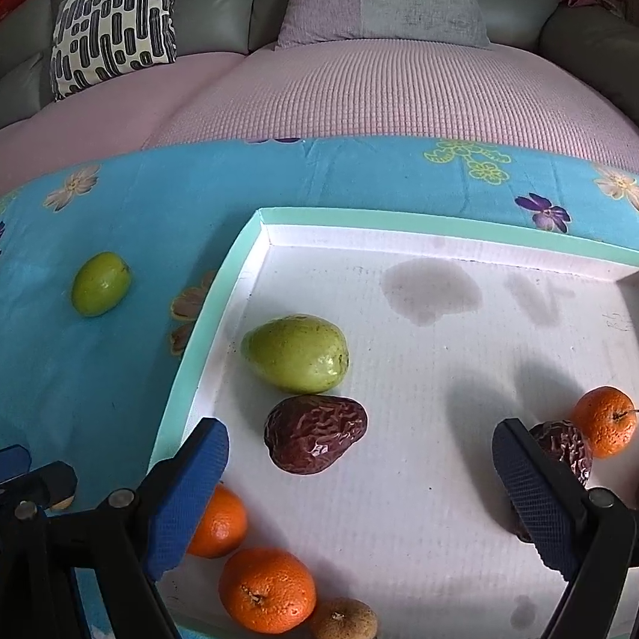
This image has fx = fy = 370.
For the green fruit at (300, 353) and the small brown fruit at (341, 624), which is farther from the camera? the green fruit
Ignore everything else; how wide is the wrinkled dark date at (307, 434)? about 4.2 centimeters
